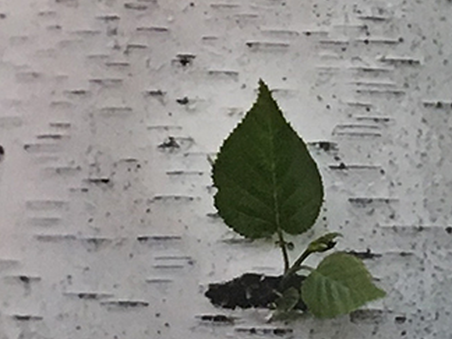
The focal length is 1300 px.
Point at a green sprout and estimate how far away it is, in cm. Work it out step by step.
Pixel: (285, 208)
Endpoints: (243, 119), (338, 314)
Apparent size = sqrt((338 - 243)^2 + (314 - 119)^2) = 217 px
Physical size: about 6.6 cm
Depth = focal length * physical size / apparent size = 1300 * 6.6 / 217 = 39.5 cm
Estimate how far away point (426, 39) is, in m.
0.409
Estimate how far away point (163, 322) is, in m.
0.398
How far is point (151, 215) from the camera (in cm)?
40.1
